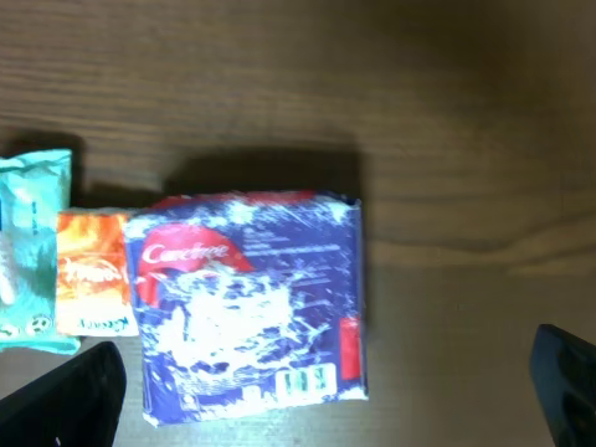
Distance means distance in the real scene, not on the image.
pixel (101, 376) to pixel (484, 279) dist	25 cm
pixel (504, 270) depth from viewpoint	27 cm
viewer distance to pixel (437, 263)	27 cm
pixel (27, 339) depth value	24 cm
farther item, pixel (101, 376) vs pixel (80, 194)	Pixel (80, 194)
